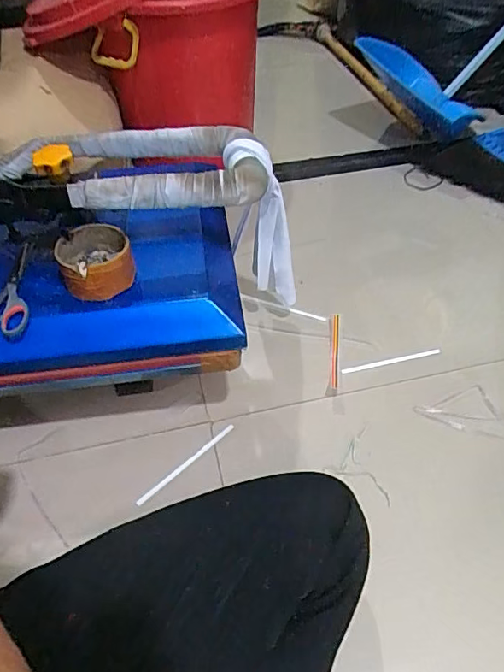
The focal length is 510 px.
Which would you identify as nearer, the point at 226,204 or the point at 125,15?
the point at 226,204

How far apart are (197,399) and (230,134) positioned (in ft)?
1.15

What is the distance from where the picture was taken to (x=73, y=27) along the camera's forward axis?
0.93 m

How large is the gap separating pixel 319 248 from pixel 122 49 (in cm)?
57.8

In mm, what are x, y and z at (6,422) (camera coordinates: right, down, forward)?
(-337, 119, 698)

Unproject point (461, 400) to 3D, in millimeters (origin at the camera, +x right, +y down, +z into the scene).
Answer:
(285, 88, 691)

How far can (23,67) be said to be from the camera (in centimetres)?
101.4

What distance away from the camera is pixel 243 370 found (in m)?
0.75

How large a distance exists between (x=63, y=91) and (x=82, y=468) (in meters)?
0.74

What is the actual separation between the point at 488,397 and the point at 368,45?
920 mm

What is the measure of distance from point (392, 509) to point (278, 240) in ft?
1.23

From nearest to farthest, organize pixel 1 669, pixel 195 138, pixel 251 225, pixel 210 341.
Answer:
pixel 1 669 → pixel 210 341 → pixel 195 138 → pixel 251 225

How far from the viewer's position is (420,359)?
2.421 ft

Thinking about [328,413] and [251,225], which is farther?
[251,225]

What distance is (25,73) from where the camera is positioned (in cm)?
100.7

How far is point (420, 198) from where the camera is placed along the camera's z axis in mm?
1005

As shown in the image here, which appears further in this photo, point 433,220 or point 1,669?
point 433,220

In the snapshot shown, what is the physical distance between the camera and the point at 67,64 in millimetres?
1053

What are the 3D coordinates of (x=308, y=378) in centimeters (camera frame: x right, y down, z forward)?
(8.1, 6.0, 72.4)

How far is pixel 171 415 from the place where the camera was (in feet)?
2.28

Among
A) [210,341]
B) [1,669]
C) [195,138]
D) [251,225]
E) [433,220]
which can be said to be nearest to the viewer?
[1,669]

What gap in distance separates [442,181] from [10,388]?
869 millimetres

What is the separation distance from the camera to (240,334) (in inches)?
22.44
